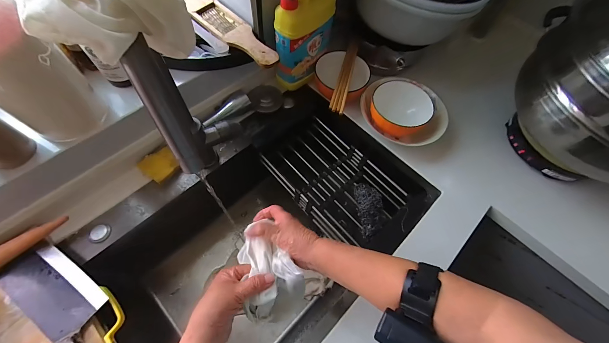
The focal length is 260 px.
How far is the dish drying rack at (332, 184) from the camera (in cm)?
63.2
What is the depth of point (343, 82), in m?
0.598
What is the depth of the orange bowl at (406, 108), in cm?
61.7
